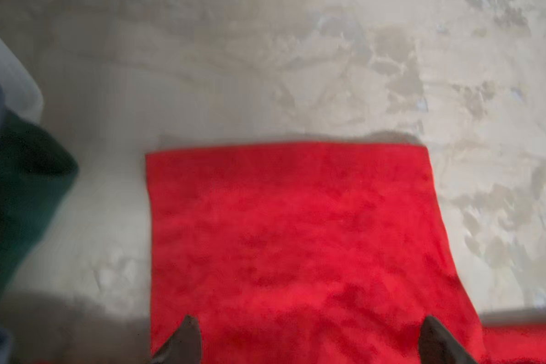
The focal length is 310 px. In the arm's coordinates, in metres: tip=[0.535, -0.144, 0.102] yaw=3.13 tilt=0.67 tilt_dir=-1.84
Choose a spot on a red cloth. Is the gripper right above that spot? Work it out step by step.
Red cloth: at (300, 246)
Going straight down, the gripper lands at: (280, 279)
Offset right in the image: about 0.011 m
Offset up in the image: about 0.017 m
Image right, in the arm's axes = (cos(yaw), sin(yaw)) = (cos(3.13), sin(3.13)) = (-1.000, 0.012)
Image up, in the arm's axes = (-sin(yaw), cos(yaw)) = (-0.012, -1.000)
Move = offset right * image right + offset up * image up = 0.011 * (-1.000, 0.012) + 0.017 * (-0.012, -1.000) = (-0.011, -0.017) m
Goal = tip + move = (0.535, -0.144) + (-0.011, -0.017) = (0.524, -0.161) m
Distance to move = sqrt((-0.011)^2 + (-0.017)^2) = 0.02025 m
Lined up (within 0.02 m)? 0.02025 >= 0.02, so no
